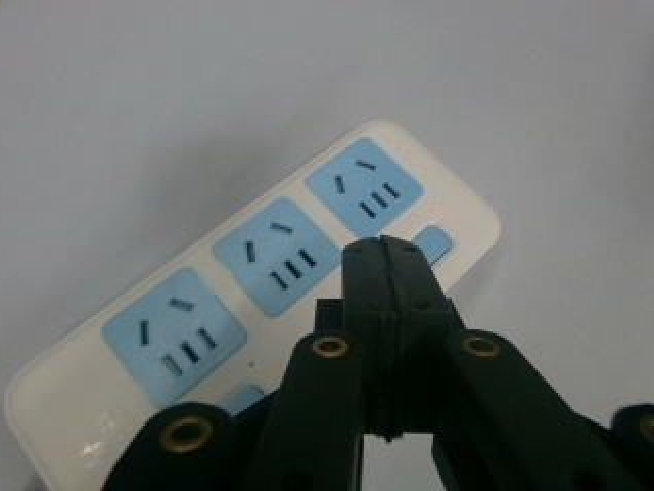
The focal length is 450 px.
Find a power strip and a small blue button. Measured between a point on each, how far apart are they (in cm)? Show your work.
Power strip: pixel (191, 340), depth ≈ 13.9 cm
Small blue button: pixel (432, 240), depth ≈ 16.1 cm
Offset across the image ≈ 8.6 cm
Depth offset = 16.1 - 13.9 = 2.2 cm
Distance = √(offset across the image² + depth offset²) = √(8.6² + 2.2²) = 8.9 cm
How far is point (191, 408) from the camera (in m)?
0.061
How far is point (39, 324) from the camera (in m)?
0.166
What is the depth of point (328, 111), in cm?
21.9
